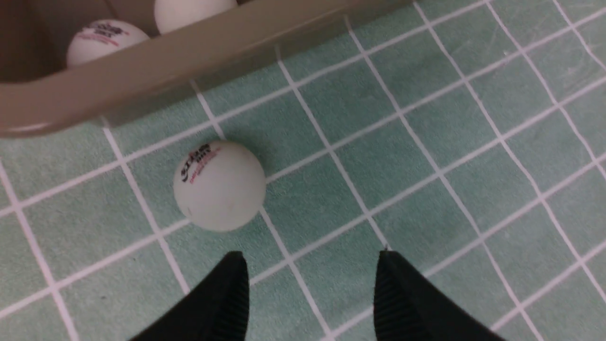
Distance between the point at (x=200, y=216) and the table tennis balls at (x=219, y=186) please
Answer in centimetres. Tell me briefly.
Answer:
1.5 cm or so.
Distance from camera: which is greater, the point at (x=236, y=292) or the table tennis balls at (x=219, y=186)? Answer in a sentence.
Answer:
The table tennis balls at (x=219, y=186) are farther.
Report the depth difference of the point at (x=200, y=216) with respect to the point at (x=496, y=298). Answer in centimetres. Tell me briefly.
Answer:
Roughly -4.8 cm.
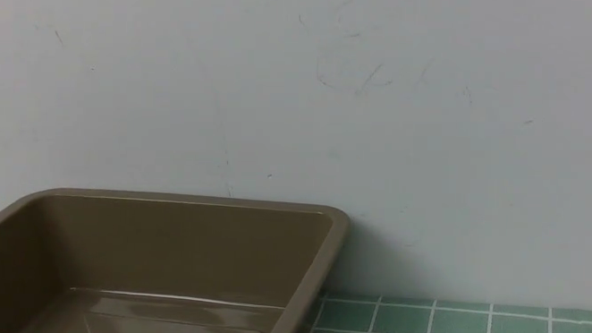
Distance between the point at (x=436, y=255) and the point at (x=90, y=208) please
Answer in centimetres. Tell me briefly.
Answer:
31.4 cm or so.
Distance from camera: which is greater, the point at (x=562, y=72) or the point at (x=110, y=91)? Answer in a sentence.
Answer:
The point at (x=110, y=91) is farther.
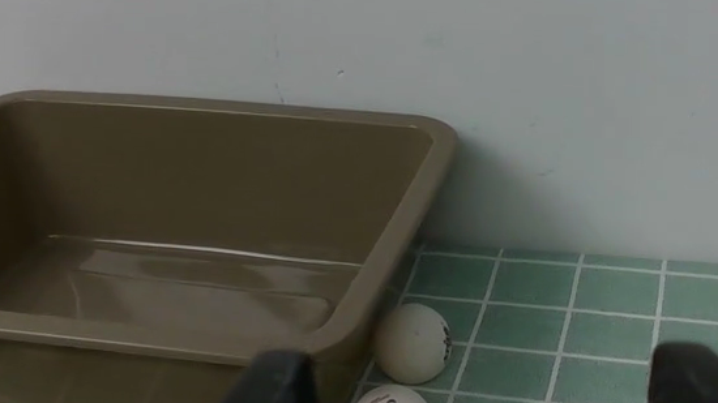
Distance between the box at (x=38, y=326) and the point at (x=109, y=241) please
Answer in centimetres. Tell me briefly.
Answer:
23.2 cm or so.
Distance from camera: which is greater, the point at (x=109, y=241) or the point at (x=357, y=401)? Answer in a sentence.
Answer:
The point at (x=109, y=241) is farther.
